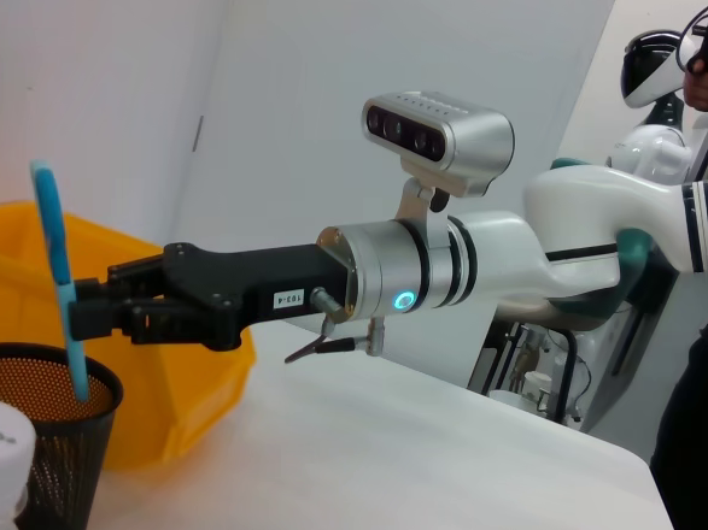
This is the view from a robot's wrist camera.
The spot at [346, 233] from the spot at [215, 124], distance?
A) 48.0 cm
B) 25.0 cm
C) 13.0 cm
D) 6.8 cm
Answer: A
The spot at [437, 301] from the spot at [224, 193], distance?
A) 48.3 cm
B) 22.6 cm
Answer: A
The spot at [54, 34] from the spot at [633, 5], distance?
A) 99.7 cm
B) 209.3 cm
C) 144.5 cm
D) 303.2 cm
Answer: B
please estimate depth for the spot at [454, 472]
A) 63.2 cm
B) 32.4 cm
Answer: A
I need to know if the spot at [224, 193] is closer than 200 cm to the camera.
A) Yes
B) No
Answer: A
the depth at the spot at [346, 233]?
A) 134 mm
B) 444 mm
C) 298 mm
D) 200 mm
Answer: B
